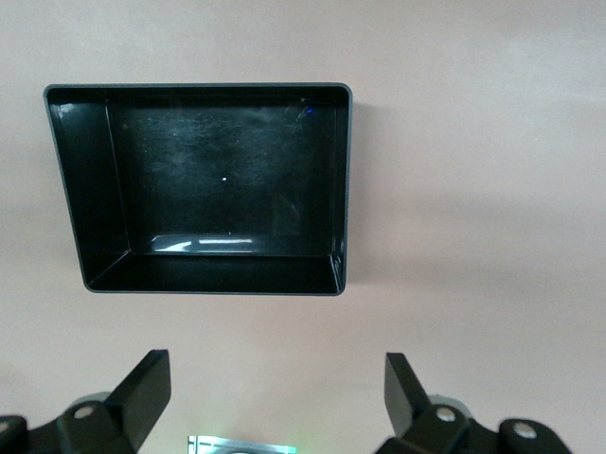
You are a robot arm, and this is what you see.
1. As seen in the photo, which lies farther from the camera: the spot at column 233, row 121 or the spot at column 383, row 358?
the spot at column 383, row 358
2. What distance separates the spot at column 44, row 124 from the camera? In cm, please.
roughly 48.0cm
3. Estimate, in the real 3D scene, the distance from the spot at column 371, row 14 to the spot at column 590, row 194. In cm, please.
roughly 37.0cm
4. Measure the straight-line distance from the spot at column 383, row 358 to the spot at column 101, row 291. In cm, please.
roughly 40.1cm
